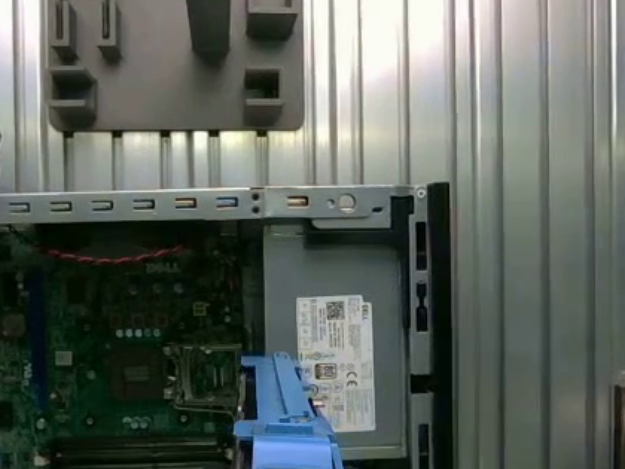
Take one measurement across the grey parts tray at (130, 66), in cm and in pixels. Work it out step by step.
True size ≈ 19.4 cm
Opposite edges: (49, 14), (301, 14)
Apparent size = 301 − 49 = 252 px
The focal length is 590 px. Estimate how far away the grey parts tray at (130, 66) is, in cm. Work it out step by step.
Depth = focal length × true size ÷ apparent size = 590 × 19.4 ÷ 252 = 45.4 cm
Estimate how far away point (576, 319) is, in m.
0.501
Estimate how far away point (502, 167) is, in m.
0.497
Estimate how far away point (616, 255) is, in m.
0.502
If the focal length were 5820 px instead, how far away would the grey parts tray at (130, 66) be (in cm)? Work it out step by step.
Depth = focal length × true size ÷ apparent size = 5820 × 19.4 ÷ 252 = 448.0 cm
